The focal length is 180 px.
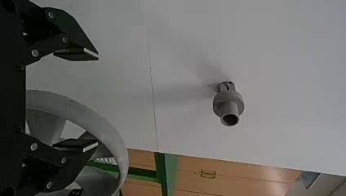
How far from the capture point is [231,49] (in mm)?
391

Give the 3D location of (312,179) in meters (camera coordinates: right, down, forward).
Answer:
(1.113, 0.634, 1.384)

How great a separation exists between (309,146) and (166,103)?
0.460 meters

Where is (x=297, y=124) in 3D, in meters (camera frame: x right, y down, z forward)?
(0.352, 0.071, 0.492)

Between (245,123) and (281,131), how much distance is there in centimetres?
11.1

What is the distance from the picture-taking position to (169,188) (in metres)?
0.836

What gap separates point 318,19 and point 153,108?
42.9cm

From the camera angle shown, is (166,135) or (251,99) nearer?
(251,99)

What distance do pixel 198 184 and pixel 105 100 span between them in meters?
1.109

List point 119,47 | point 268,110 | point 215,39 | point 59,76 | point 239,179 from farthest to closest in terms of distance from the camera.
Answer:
point 239,179
point 59,76
point 268,110
point 119,47
point 215,39

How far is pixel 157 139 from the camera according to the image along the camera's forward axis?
618 millimetres

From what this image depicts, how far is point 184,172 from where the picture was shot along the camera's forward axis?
127.8 centimetres

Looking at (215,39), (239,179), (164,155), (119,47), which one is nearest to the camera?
(215,39)

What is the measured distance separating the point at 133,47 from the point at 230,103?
0.856 feet

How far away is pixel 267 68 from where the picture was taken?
0.404 meters

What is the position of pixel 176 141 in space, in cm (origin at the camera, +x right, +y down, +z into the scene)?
(1.4, 14.7, 60.9)

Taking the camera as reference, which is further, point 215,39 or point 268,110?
point 268,110

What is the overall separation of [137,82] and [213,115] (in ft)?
0.777

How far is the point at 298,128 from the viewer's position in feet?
1.637

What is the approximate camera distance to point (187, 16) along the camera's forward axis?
36.3 cm

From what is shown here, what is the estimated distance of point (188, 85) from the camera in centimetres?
46.6

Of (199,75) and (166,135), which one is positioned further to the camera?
(166,135)

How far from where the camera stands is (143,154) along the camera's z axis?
129.3 centimetres
